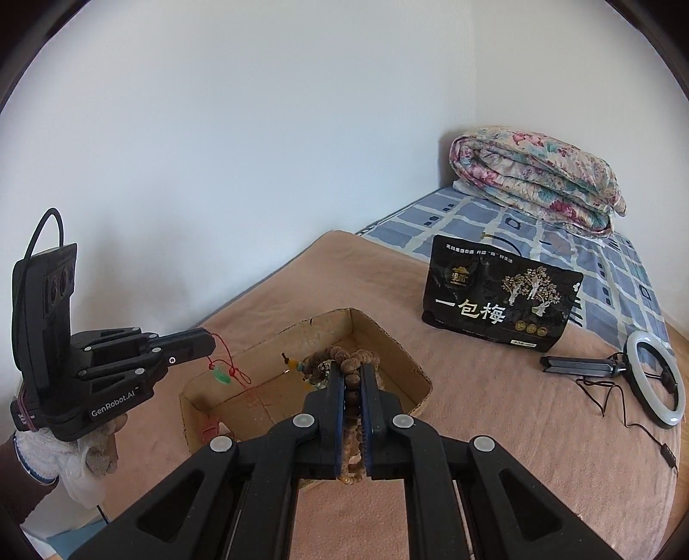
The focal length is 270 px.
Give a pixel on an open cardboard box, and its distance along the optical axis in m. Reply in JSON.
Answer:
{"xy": [413, 365], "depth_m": 0.288}

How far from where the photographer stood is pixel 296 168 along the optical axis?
1.580 feet

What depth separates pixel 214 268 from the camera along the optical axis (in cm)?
43.8

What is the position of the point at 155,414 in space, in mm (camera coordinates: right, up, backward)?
(-288, -174, -295)

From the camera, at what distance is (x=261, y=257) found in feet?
1.69

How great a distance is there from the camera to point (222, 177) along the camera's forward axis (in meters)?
0.38

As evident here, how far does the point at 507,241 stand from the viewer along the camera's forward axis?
0.64 meters

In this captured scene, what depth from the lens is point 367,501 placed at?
22.2cm

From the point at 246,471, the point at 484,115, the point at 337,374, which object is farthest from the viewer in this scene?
the point at 484,115

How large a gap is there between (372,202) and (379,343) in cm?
50.4

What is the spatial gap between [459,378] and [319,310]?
0.823 feet

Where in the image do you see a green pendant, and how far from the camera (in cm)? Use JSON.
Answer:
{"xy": [223, 378], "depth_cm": 30.3}

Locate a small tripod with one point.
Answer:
(654, 383)

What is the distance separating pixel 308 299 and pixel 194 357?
0.30 meters

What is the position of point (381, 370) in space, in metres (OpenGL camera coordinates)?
(0.047, -0.097, -0.348)

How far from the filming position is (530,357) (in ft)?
1.13

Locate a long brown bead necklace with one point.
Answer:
(344,359)

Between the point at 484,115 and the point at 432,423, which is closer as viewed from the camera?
the point at 432,423

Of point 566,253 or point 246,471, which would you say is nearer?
point 246,471

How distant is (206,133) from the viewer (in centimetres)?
31.3

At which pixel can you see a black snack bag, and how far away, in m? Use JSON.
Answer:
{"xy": [500, 301], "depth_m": 0.343}

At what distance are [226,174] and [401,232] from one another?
46.6cm
